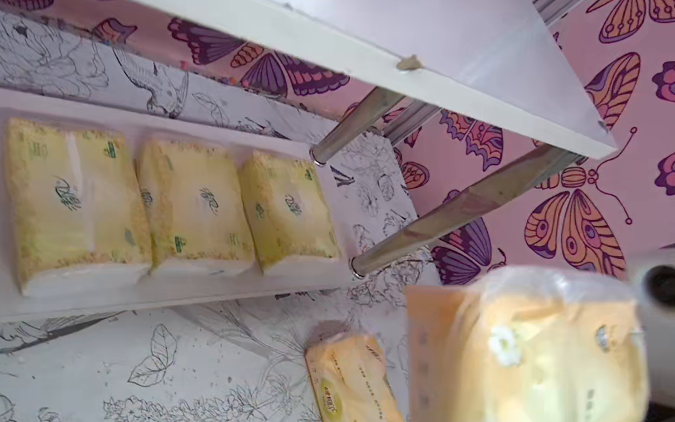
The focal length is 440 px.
Q1. In the actual world, the point at (157, 246) is how far from the point at (569, 136), in cm?
A1. About 31.7cm, straight-line.

Q2. In the actual world, the point at (169, 279) is how far from the point at (346, 302), in cm?
A2. About 30.9cm, straight-line.

Q3. In the actual world, the point at (498, 316) is how far from the point at (426, 411), in cm?
A3. About 4.3cm, straight-line.

Q4. Camera distance of the point at (569, 136), in cm?
A4. Around 34.5cm.

Q5. I want to know how far the point at (426, 411) is from the camera. [cm]
A5. The depth is 17.3cm.

